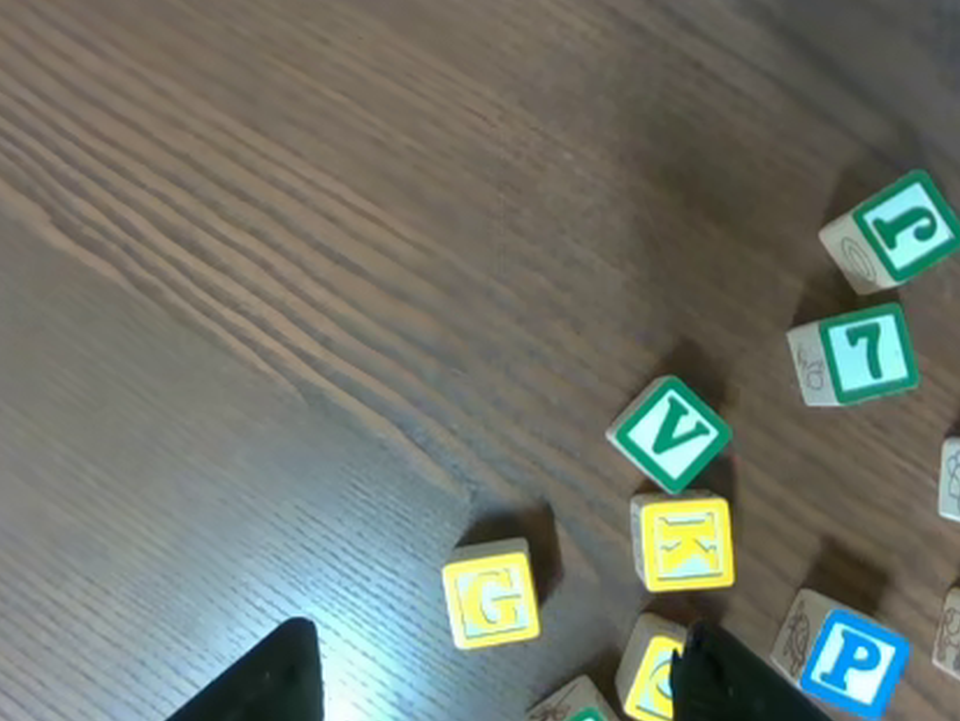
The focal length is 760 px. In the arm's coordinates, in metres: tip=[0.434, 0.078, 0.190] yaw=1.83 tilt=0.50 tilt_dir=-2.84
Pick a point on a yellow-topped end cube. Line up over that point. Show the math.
Yellow-topped end cube: pixel (490, 571)
Going straight down, the gripper lands at: (499, 506)
Offset right in the picture ≈ -0.003 m
Offset up in the picture ≈ -0.020 m
Picture right, in the arm's axes = (cos(yaw), sin(yaw)) = (cos(1.83), sin(1.83)) = (-0.256, 0.967)
Picture up, in the arm's axes = (-sin(yaw), cos(yaw)) = (-0.967, -0.256)
Move = offset right × picture right + offset up × picture up = -0.003 × (-0.256, 0.967) + (-0.020) × (-0.967, -0.256) = (0.020, 0.002) m
New position = tip + move = (0.434, 0.078) + (0.020, 0.002) = (0.454, 0.080) m
Distance to move = √(0.020² + 0.002²) = 0.02010 m
Lined up before moving (within 0.02 m)? 0.02010 ≥ 0.02, so no
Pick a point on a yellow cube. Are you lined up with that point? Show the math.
Yellow cube: pixel (680, 522)
Going straight down, the gripper lands at: (499, 506)
Offset right in the picture ≈ 0.063 m
Offset up in the picture ≈ -0.002 m
Picture right, in the arm's axes = (cos(yaw), sin(yaw)) = (cos(1.83), sin(1.83)) = (-0.256, 0.967)
Picture up, in the arm's axes = (-sin(yaw), cos(yaw)) = (-0.967, -0.256)
Move = offset right × picture right + offset up × picture up = 0.063 × (-0.256, 0.967) + (-0.002) × (-0.967, -0.256) = (-0.014, 0.061) m
New position = tip + move = (0.434, 0.078) + (-0.014, 0.061) = (0.420, 0.139) m
Distance to move = √((-0.014)² + 0.061²) = 0.063 m
Lined up (within 0.02 m)? 0.063 ≥ 0.02, so no
